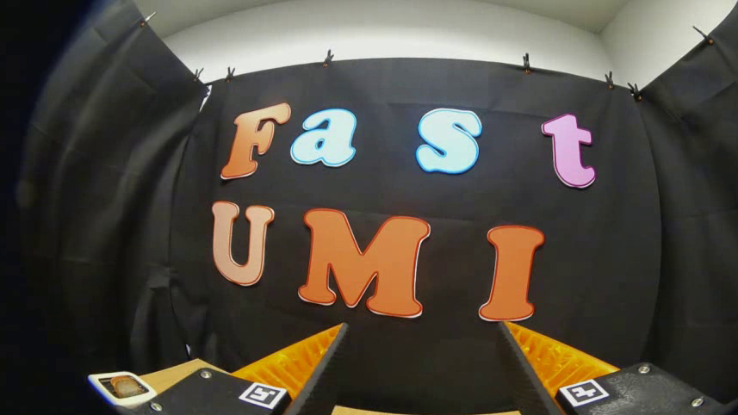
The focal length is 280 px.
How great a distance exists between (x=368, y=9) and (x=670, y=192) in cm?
208.1

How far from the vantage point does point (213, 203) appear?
986 mm

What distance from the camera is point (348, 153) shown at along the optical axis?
2.732 ft

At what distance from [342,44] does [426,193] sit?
134.1 cm

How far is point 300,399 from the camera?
74 mm

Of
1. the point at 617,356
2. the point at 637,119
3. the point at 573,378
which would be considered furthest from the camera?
the point at 637,119

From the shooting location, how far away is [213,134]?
3.484ft

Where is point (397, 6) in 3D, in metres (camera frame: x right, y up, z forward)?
(0.095, 1.616, 1.494)

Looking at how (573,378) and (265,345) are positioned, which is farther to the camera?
(265,345)

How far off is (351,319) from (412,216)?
14.79 inches

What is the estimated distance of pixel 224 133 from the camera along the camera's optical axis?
40.86 inches

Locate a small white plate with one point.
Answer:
[121, 387]

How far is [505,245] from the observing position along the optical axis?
2.171ft

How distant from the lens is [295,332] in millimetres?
793

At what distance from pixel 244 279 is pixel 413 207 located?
639mm

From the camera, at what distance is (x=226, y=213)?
94.8 centimetres

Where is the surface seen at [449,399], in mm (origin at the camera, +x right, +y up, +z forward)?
(199, -651, 624)

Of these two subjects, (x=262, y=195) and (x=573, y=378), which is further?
(x=262, y=195)
